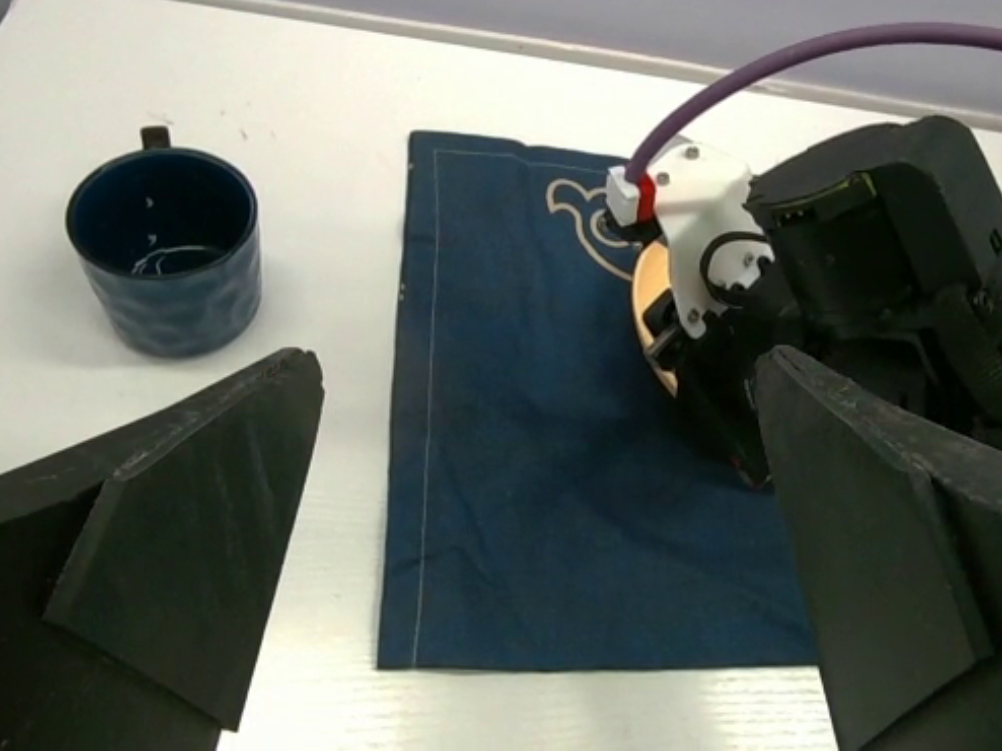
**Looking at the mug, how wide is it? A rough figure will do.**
Approx. 9cm.

